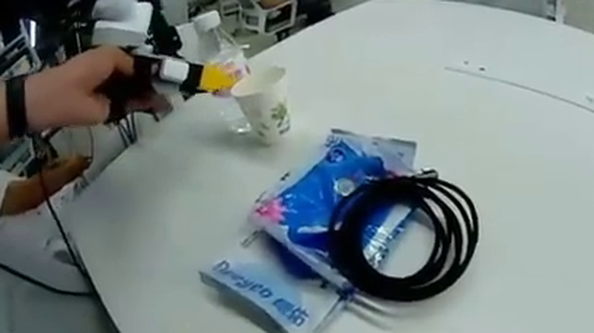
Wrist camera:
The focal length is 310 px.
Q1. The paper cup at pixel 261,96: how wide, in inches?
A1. about 2 inches

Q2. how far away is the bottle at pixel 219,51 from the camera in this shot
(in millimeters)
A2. about 321 millimeters

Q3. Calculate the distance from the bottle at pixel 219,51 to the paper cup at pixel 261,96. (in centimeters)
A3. about 9 centimeters

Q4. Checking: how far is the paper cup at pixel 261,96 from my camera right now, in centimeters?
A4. about 32 centimeters

